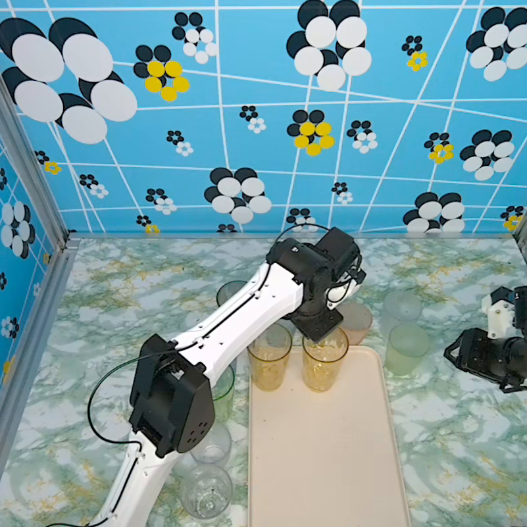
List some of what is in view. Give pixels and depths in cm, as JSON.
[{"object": "large clear glass", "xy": [206, 490], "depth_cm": 83.8}, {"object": "white frosted glass", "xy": [401, 306], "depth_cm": 103.1}, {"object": "beige plastic tray", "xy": [321, 471], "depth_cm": 84.9}, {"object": "green frosted glass", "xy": [402, 360], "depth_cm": 99.2}]
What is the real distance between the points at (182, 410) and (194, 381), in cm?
3.8
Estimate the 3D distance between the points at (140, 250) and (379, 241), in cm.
60.1
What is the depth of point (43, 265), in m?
1.21
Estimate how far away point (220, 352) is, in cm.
55.9
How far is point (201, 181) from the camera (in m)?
1.15
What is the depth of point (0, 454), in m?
0.91
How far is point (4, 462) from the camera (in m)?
0.88
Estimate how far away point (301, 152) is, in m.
1.09
